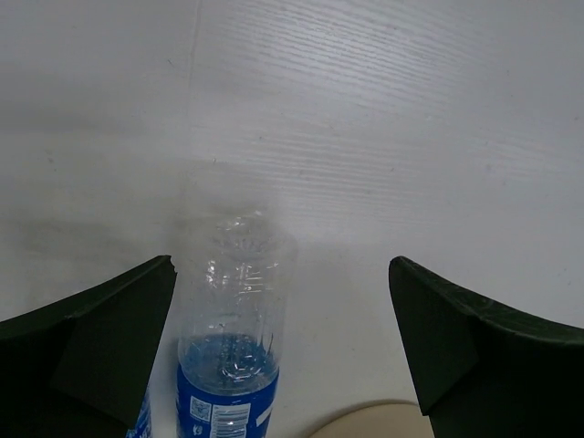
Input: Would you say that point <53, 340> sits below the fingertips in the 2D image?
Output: yes
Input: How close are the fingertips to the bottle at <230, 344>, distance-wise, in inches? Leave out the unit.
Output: 4.9
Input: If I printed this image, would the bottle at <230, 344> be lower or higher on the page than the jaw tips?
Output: lower
